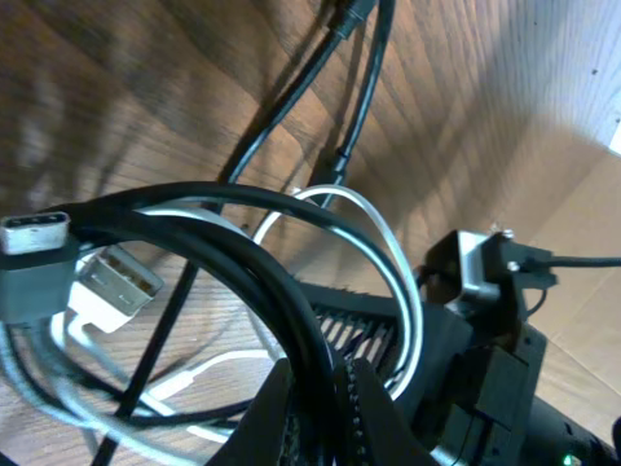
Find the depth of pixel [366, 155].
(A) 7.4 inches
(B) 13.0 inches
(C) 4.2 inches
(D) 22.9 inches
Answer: (A)
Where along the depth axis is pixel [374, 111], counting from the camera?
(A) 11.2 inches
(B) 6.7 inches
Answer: (B)
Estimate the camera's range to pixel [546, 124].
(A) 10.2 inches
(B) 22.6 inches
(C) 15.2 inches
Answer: (C)
